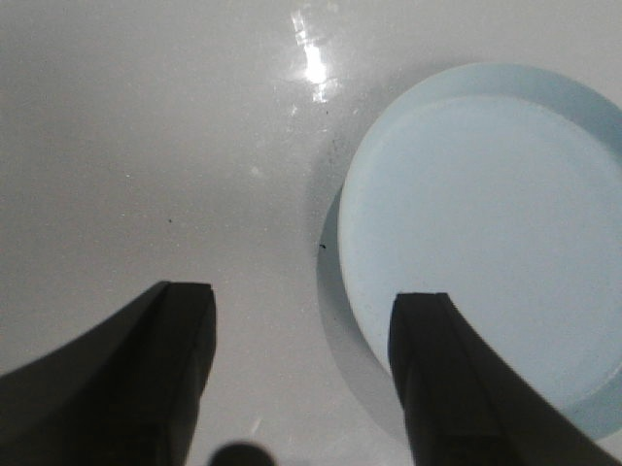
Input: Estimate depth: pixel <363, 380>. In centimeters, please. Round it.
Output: It's about 23 centimeters away.
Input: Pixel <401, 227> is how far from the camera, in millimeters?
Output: The camera is 246 millimeters from pixel <401, 227>.
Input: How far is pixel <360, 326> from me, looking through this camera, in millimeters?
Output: It's roughly 230 millimeters from the lens.
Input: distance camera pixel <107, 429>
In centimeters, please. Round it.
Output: Roughly 7 centimeters from the viewpoint.
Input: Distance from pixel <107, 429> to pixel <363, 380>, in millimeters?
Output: ~172 millimeters
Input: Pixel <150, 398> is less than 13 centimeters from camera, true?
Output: Yes.
